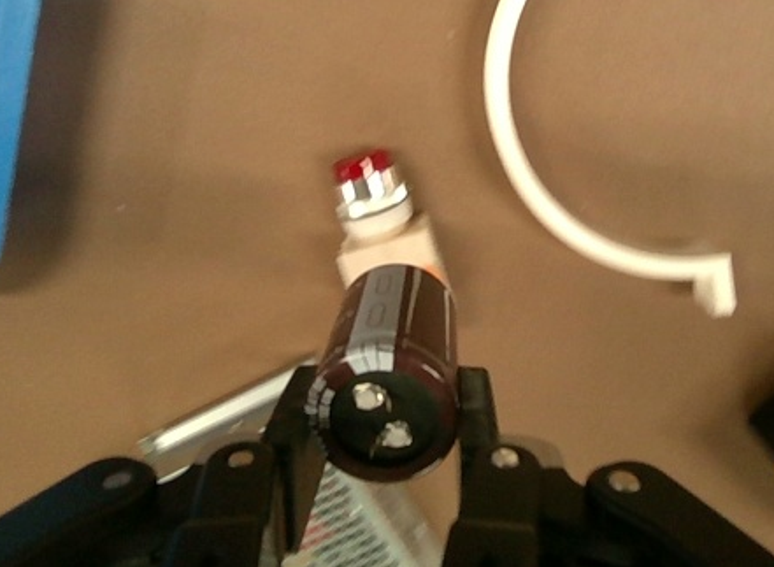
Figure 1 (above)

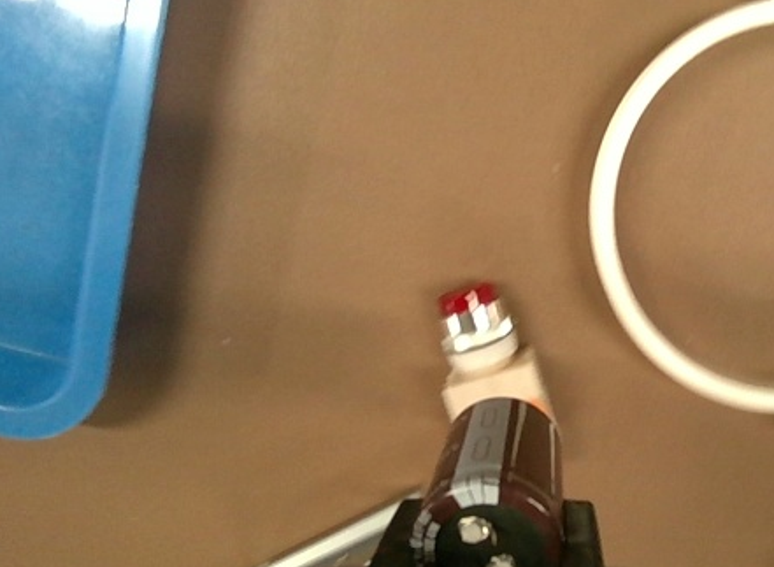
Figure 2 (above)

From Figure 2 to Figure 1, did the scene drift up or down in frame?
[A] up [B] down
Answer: [A]
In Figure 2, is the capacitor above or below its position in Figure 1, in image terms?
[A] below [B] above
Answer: [A]
